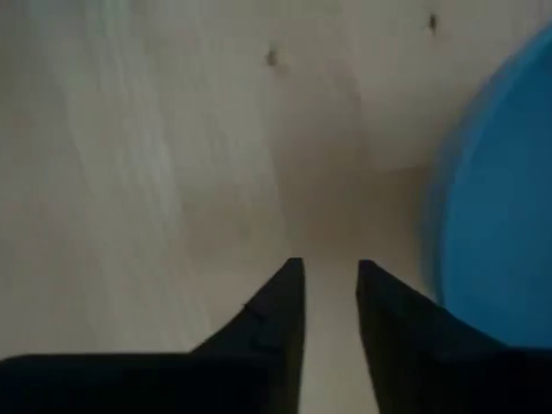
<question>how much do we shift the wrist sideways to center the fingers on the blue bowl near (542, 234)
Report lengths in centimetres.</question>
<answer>right: 8.1</answer>
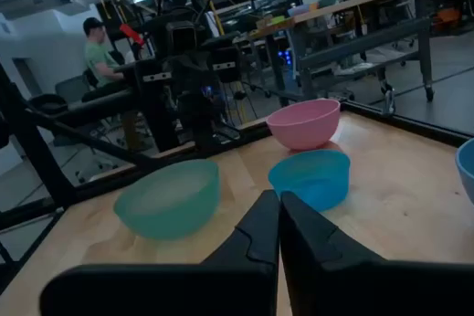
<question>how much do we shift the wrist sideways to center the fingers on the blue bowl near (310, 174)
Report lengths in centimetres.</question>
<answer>right: 9.2</answer>
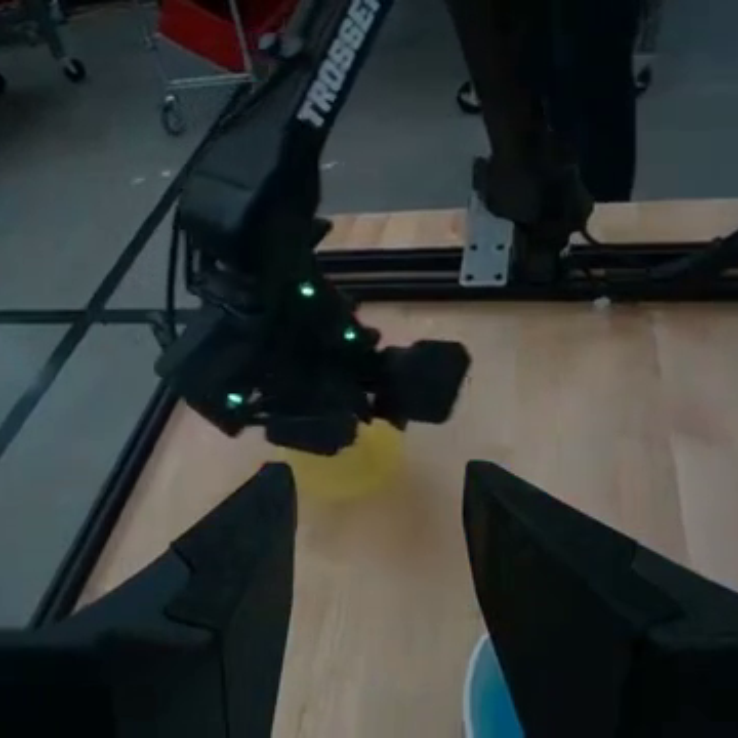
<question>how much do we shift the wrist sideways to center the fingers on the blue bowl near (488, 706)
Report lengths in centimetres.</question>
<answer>right: 7.8</answer>
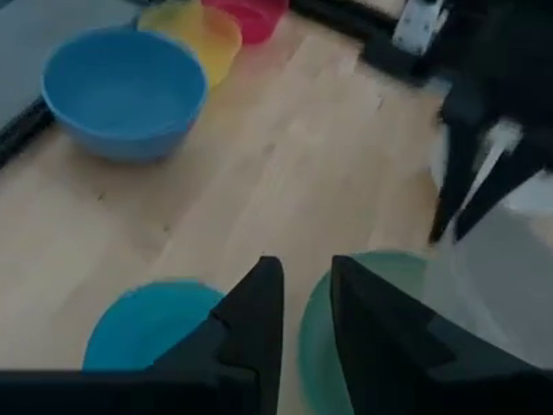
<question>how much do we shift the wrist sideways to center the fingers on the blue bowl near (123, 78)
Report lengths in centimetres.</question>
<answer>left: 16.3</answer>
